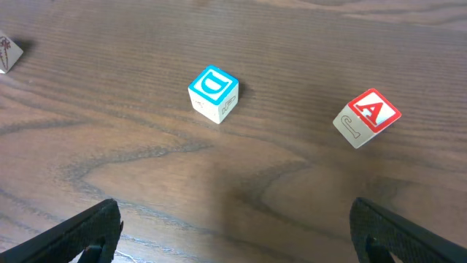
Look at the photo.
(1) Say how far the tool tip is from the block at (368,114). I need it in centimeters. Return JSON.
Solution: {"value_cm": 13.5}
